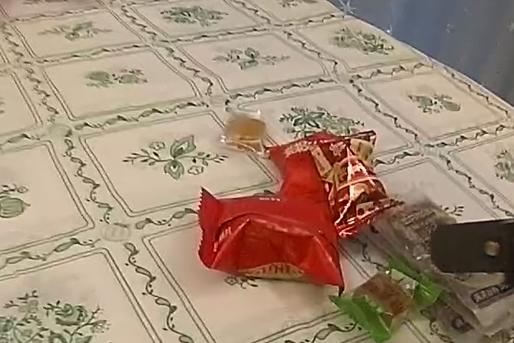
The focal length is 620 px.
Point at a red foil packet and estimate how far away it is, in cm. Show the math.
Pixel: (271, 237)
Endpoints: (200, 228), (336, 245)
Span in the image = sqrt((336 - 200)^2 + (245 - 228)^2) = 137 px
Physical span ≈ 5.6 cm
Depth = focal length * physical span / span in the image = 620 * 5.6 / 137 = 25.3 cm
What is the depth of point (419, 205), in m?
0.278
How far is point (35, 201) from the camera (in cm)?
29.4
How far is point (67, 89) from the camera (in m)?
0.371
